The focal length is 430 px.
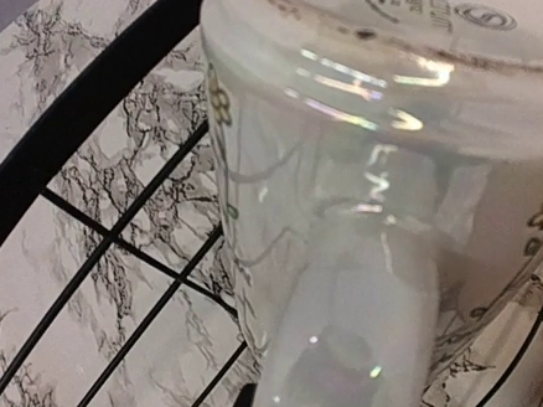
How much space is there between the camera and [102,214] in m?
0.260

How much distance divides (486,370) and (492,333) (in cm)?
1.9

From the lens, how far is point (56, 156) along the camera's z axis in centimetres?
9.5

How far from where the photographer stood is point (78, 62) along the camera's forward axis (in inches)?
12.73

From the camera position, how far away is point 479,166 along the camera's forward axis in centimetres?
5.1

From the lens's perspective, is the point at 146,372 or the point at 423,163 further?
the point at 146,372

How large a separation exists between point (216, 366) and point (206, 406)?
22mm

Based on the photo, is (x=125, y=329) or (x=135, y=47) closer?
(x=135, y=47)

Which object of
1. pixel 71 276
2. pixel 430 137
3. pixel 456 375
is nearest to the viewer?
pixel 430 137

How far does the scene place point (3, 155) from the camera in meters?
0.302

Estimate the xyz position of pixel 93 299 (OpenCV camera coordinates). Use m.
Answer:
(-0.107, 0.058, 0.239)

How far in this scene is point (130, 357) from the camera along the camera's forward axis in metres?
0.221

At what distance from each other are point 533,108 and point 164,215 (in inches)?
8.88

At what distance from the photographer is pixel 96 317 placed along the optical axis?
235 millimetres

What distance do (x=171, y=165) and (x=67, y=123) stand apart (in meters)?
0.041

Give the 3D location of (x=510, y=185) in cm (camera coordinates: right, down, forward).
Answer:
(3.3, -0.2, 5.2)

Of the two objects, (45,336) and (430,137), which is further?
(45,336)

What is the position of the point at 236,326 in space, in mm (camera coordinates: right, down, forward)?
(-19, 64, 217)

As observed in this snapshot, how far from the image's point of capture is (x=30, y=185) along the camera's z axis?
92 millimetres

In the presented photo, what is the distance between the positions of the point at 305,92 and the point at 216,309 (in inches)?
7.33

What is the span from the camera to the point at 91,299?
240mm

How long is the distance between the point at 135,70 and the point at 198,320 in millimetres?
156

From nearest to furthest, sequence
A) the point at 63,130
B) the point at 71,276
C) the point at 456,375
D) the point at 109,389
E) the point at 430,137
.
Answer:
the point at 430,137 → the point at 63,130 → the point at 456,375 → the point at 109,389 → the point at 71,276
